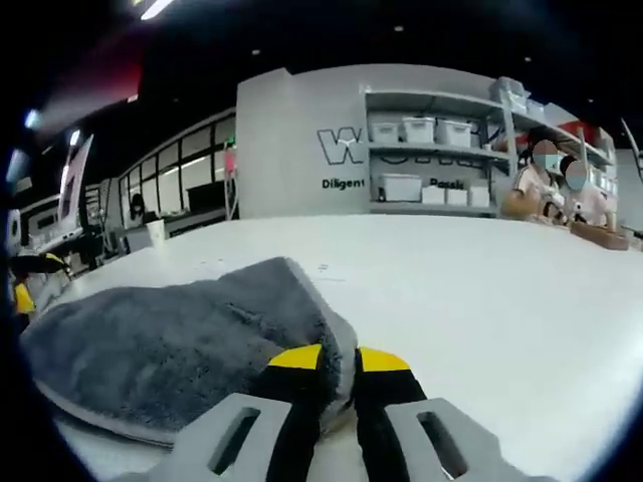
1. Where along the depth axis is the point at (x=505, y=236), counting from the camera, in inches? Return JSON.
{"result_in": 17.4}
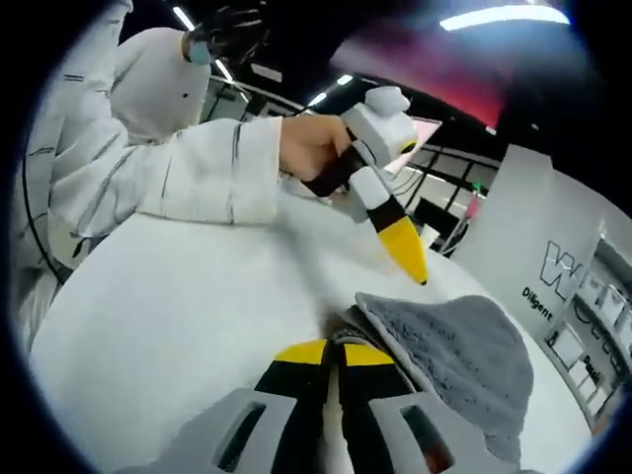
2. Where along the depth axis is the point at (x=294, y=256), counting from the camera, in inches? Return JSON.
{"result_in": 8.7}
